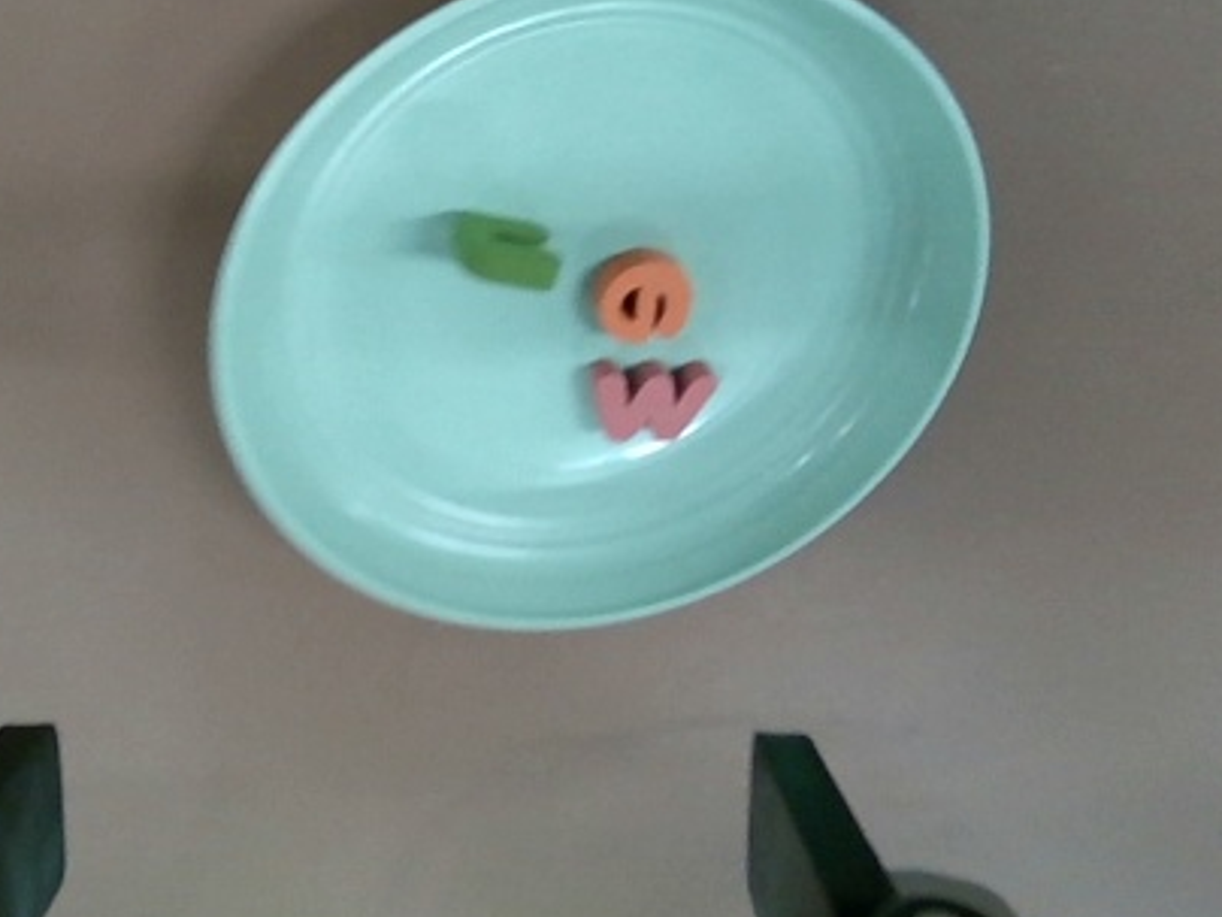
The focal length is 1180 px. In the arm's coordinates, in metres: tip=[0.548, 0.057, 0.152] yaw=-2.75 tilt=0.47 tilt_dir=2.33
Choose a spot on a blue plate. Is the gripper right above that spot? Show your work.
Blue plate: pixel (718, 113)
Spot straight below the gripper: (334, 265)
Gap right in the image ≈ 0.096 m
Gap up in the image ≈ 0.033 m
Image right, in the arm's axes = (cos(yaw), sin(yaw)) = (cos(-2.75), sin(-2.75)) = (-0.924, -0.382)
Image up, in the arm's axes = (-sin(yaw), cos(yaw)) = (0.382, -0.924)
Move = gap right × image right + gap up × image up = 0.096 × (-0.924, -0.382) + 0.033 × (0.382, -0.924) = (-0.076, -0.067) m
Goal = tip + move = (0.548, 0.057) + (-0.076, -0.067) = (0.472, -0.010) m
Distance to move = √((-0.076)² + (-0.067)²) = 0.101 m
Lined up (within 0.02 m)? 0.101 ≥ 0.02, so no
